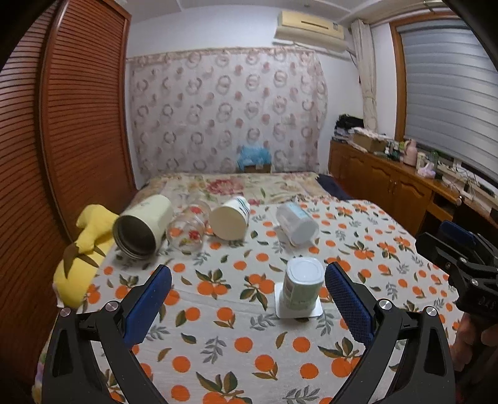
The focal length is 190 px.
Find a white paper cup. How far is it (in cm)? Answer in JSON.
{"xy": [230, 220], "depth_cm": 34.0}
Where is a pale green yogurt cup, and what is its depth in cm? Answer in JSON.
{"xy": [303, 285], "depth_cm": 19.1}
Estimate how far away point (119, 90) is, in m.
0.847
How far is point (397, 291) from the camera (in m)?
0.221
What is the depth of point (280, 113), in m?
1.959
